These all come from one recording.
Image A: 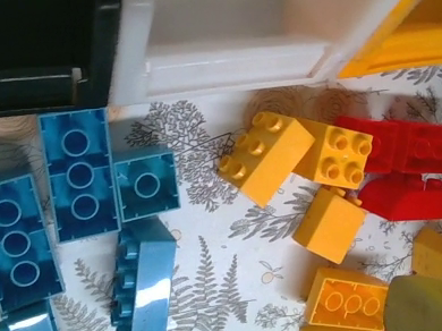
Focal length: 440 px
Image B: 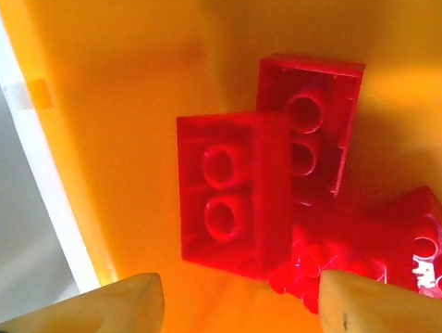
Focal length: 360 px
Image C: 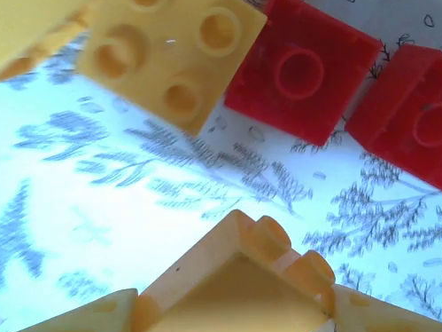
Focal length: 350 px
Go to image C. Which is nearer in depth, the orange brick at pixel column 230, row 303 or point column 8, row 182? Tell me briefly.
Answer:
Looks like the orange brick at pixel column 230, row 303.
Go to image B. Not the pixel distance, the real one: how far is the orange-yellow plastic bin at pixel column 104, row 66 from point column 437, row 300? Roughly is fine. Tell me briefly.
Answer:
The distance is about 95 mm.
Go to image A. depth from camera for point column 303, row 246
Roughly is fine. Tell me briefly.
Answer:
It's 300 mm away.
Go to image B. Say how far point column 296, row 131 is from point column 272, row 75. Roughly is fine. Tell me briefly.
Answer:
It's about 20 mm.
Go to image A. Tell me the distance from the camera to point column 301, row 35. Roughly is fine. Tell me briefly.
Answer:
Estimated at 238 mm.
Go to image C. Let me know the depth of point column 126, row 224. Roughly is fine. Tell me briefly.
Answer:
About 139 mm.
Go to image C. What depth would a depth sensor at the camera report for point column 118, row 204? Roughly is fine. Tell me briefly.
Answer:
I'd say 135 mm.
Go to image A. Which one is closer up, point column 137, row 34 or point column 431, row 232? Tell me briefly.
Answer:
Point column 137, row 34, it seems.
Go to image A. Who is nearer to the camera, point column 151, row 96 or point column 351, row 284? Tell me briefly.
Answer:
Pretty sure it's point column 151, row 96.
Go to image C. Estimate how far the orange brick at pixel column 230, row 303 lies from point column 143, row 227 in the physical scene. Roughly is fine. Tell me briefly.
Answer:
Roughly 74 mm.
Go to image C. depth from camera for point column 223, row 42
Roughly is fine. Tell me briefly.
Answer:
It's roughly 74 mm from the lens.
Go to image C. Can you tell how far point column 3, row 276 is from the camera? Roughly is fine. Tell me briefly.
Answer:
Maybe 150 mm.
